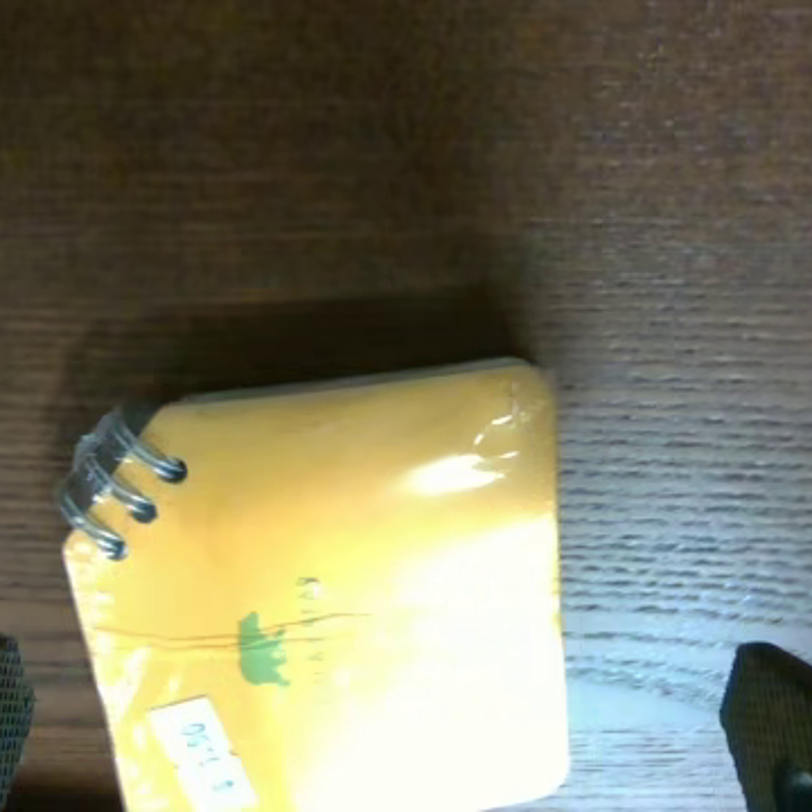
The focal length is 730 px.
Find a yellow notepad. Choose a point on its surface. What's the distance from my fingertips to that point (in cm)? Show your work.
Where the fingertips would meet: pixel (377, 672), depth: about 9.5 cm
Yellow notepad: pixel (339, 589), depth: about 11.2 cm
Ahead = object depth - fingertip depth = 11.2 - 9.5 = 1.7 cm
Right of the fingertips: about -0.6 cm
Down from the fingertips: about -0.6 cm
Straight-line distance = sqrt(ahead^2 + right^2 + down^2) = sqrt(1.7^2 + (-0.6)^2 + (-0.6)^2) = 1.9 cm
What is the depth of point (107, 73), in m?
0.109
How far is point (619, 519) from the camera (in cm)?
13.2
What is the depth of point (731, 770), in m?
0.149
